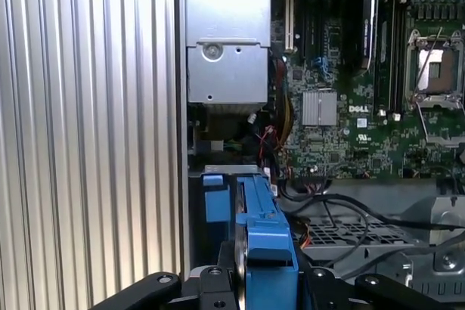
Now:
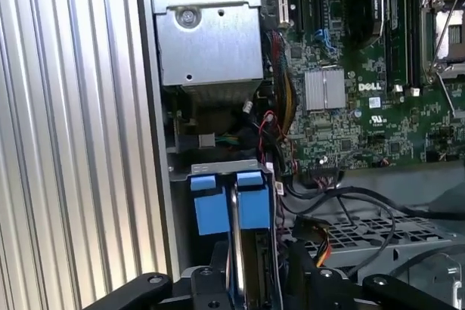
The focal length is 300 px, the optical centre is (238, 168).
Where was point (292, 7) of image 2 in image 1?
[297, 36]
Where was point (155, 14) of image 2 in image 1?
[187, 47]
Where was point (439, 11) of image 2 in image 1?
[422, 49]
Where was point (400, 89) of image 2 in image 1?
[383, 114]
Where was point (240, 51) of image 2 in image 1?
[251, 80]
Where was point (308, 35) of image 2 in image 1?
[308, 61]
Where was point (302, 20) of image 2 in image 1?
[305, 48]
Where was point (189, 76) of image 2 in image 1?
[209, 96]
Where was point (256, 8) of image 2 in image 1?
[266, 48]
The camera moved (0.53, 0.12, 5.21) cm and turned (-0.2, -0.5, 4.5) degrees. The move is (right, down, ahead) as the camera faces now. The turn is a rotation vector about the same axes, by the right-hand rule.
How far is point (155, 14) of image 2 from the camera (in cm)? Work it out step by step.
In image 1: (187, 47)
Lens distortion: small
Corrected for the turn = (187, 47) rotated by (0.2, 0.5, -4.5) degrees = (180, 50)
Shift in y = 50 − 14 = 36 px
Pixels from centre = 50 − 168 = -118 px
Depth = (focal length × move down − pixels from centre × move ahead) / shift = (300 × 0.12 − (-118) × 5.21) / 36 = (36 − (-614.78)) / 36 = 650.78 / 36 = 18.1 cm
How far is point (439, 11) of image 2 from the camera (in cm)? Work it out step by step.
In image 1: (422, 49)
Lens distortion: small
Corrected for the turn = (422, 49) rotated by (0.2, 0.5, -4.5) degrees = (416, 33)
Shift in x = 416 − 439 = -23 px
Pixels from centre = 416 − 238 = 178 px
Depth = (focal length × move right − pixels from centre × move ahead) / shift = (300 × 0.53 − 178 × 5.21) / (-23) = (159 − 927.38) / (-23) = -768.38 / (-23) = 33.4 cm
